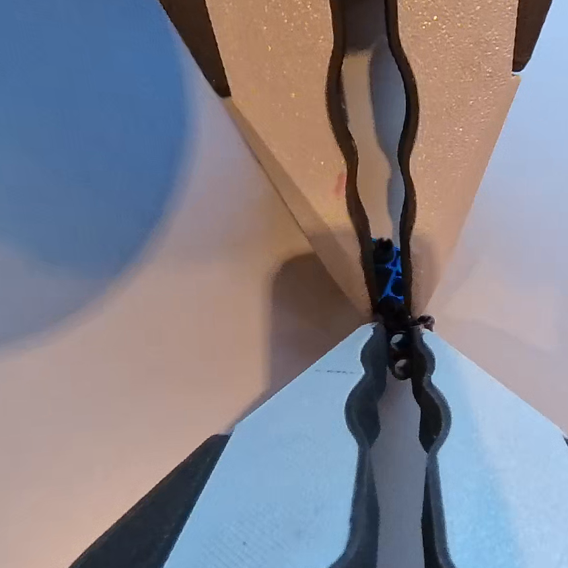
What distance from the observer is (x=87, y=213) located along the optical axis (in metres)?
0.19

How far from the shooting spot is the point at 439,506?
0.07 metres

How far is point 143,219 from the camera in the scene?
19.0cm

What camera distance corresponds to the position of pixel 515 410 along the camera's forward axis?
9.3 cm

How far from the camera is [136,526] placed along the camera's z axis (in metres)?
0.08

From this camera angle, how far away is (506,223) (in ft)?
0.56
